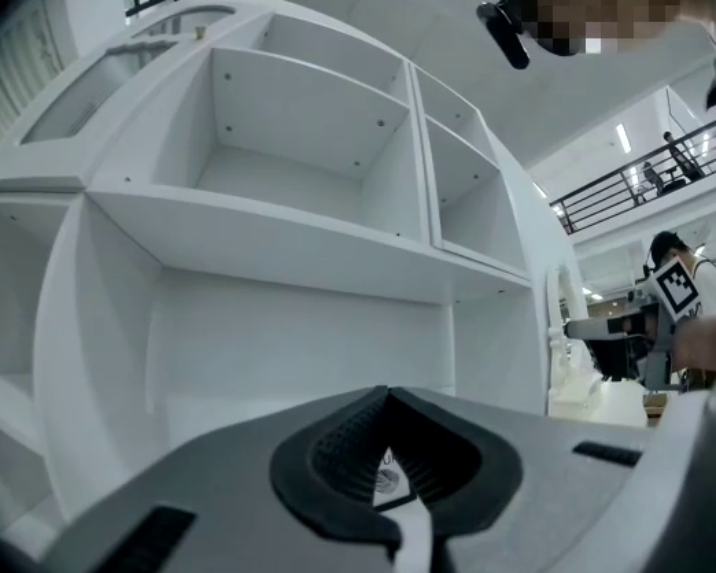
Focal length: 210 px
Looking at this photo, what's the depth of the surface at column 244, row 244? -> approx. 0.233 m
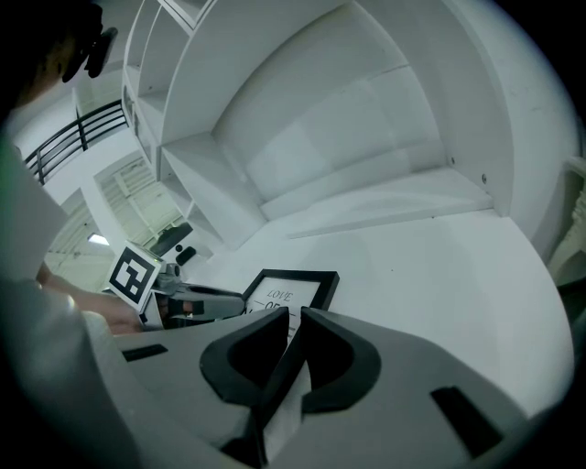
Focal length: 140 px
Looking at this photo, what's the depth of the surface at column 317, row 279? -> approx. 0.180 m
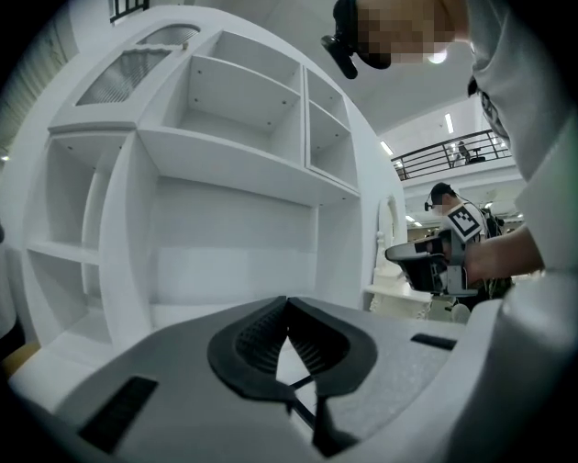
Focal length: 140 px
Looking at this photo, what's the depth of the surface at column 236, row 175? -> approx. 0.385 m
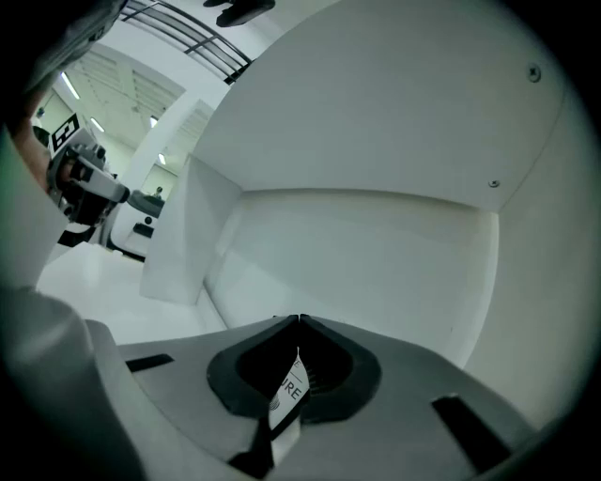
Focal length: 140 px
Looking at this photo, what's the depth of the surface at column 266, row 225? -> approx. 0.393 m
